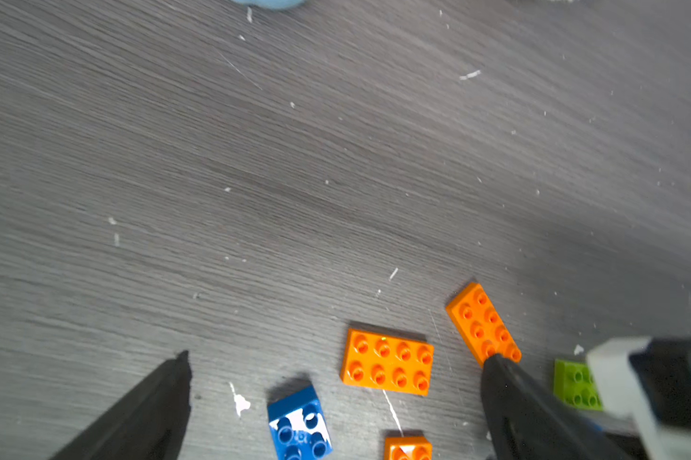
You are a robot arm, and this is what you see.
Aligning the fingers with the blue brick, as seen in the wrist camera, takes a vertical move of 11.2 centimetres down.
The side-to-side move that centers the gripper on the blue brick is 1.7 centimetres left.
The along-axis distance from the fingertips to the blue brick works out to 4.5 centimetres.
